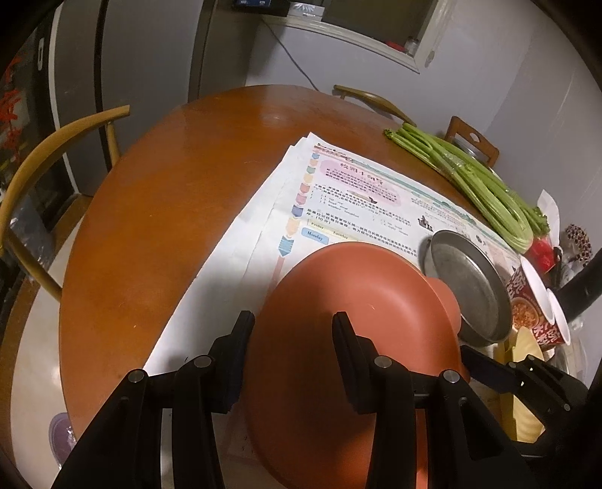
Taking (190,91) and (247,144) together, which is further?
(190,91)

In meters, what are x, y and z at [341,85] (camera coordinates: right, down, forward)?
(0.247, -0.968, 1.032)

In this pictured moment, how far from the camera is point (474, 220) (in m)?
0.324

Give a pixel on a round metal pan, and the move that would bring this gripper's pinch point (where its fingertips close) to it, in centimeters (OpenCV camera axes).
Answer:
(470,286), offset (19.7, -0.2, 7.7)

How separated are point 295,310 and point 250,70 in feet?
4.648

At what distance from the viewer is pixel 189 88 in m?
0.555

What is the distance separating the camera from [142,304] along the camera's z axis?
116mm

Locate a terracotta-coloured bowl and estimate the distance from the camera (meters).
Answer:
[361, 301], 0.145 meters

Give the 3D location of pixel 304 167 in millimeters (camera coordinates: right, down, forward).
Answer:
(8, -101, 246)

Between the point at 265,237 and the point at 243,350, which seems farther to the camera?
the point at 265,237

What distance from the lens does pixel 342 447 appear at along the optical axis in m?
0.088

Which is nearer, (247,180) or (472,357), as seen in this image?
(472,357)

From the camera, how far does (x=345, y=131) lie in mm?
368

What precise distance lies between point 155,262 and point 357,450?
6.57 inches

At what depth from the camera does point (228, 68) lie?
75.1cm

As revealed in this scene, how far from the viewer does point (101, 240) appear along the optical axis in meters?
0.128

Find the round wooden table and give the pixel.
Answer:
[158,211]

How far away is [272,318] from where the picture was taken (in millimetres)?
110

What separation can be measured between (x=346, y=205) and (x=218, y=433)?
21.4 cm

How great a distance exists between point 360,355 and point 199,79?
913mm
